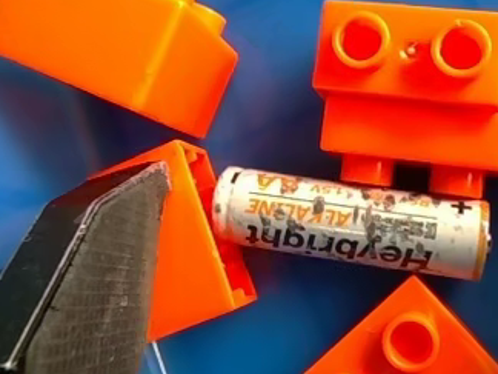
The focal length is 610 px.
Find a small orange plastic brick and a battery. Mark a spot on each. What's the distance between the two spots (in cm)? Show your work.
Small orange plastic brick: pixel (136, 45), depth ≈ 9.0 cm
Battery: pixel (395, 230), depth ≈ 9.4 cm
Gap in the image plane ≈ 4.8 cm
Depth gap = 9.4 − 9.0 = 0.4 cm
Total distance = √(gap in the image plane² + depth gap²) = √(4.8² + 0.4²) = 4.8 cm
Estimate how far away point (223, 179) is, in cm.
10.1
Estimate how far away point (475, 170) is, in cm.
9.5
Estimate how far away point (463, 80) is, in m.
0.09
